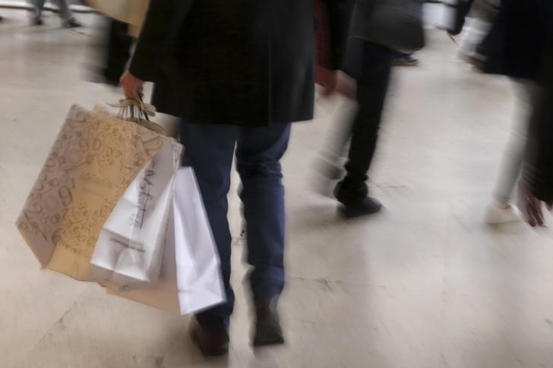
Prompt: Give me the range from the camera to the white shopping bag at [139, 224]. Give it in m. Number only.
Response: 2.19

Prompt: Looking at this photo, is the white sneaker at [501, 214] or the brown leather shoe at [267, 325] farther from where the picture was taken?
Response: white sneaker

